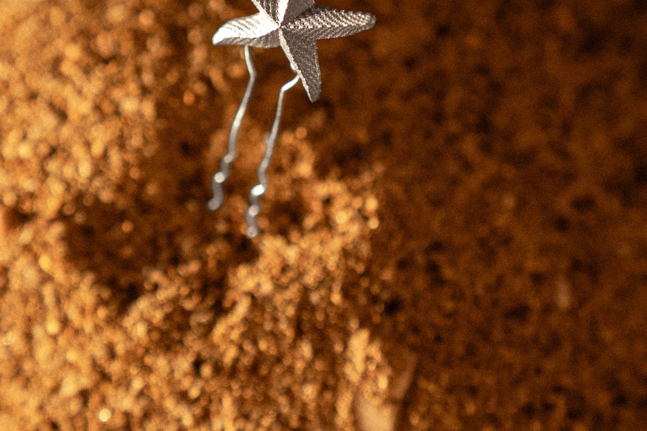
dist the wavy metal prong @ x=265, y=165 to the starfish hair pin @ x=286, y=32	3.0 cm.
the wavy metal prong @ x=265, y=165 vs the starfish hair pin @ x=286, y=32 closest	The starfish hair pin.
